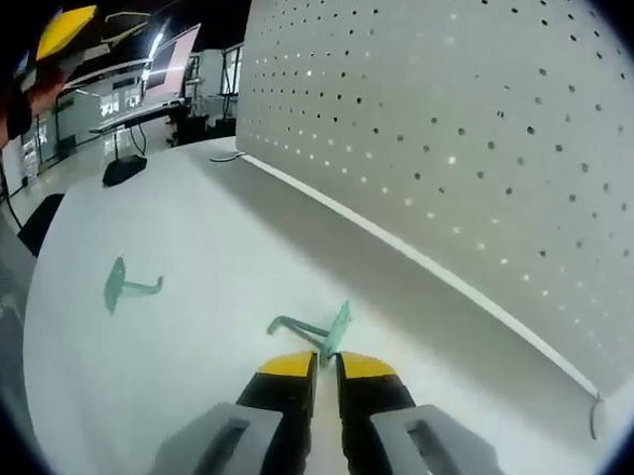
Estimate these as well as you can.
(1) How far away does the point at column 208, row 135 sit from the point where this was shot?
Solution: 316.4 cm from the camera.
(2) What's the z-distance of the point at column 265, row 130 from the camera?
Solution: Estimated at 31.2 cm.
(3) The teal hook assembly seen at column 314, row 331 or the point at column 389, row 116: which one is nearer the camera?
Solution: It looks like the teal hook assembly seen at column 314, row 331 is nearer.
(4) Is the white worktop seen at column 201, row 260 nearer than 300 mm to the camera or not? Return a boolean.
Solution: True
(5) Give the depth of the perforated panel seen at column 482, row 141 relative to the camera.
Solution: About 12.6 cm.
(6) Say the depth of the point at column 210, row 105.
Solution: Looks like 406.0 cm.
